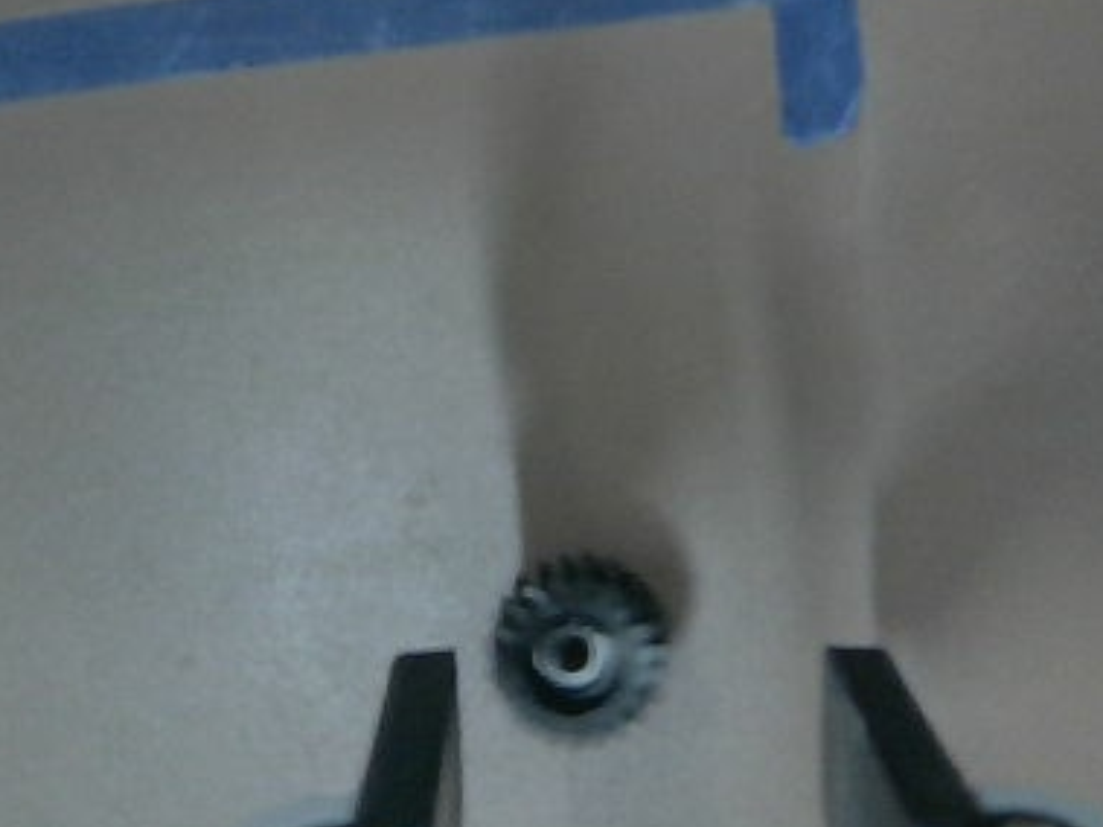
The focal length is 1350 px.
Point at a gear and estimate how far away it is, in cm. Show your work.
Location: (580, 633)
Opposite edges: (582, 557), (582, 732)
Apparent size = 732 - 557 = 175 px
Real size: about 2.4 cm
Depth = focal length * real size / apparent size = 1350 * 2.4 / 175 = 18.5 cm
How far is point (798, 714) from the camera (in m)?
0.176
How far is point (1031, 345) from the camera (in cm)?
16.2
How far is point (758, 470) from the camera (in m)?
0.170
